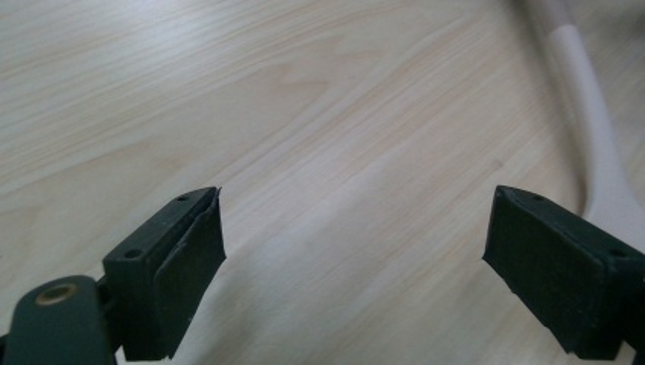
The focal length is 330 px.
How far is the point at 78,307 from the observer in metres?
0.057

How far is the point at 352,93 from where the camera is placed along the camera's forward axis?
172 mm

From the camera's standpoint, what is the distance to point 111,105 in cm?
15.2

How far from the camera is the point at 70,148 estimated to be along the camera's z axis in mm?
140

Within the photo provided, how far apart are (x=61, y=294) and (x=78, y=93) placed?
0.422 ft

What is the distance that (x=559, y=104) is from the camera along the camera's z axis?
187 mm

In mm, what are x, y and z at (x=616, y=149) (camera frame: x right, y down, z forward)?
(157, -18, 174)

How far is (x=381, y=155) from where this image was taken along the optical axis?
0.515 ft

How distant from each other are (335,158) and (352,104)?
0.034 meters

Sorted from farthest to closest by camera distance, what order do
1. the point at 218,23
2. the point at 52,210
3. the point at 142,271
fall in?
the point at 218,23
the point at 52,210
the point at 142,271

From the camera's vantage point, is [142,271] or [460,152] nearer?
[142,271]

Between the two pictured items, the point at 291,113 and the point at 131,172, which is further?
the point at 291,113

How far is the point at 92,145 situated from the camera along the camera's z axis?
0.142 m

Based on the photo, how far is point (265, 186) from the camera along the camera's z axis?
14.3 cm

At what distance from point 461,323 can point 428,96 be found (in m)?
0.113

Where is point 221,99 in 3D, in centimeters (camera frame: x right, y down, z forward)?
(-4.9, -4.0, 16.0)

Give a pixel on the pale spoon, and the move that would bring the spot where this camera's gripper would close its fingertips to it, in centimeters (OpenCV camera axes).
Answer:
[592, 114], offset (14.0, -4.5, 6.7)

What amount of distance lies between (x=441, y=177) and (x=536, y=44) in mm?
128
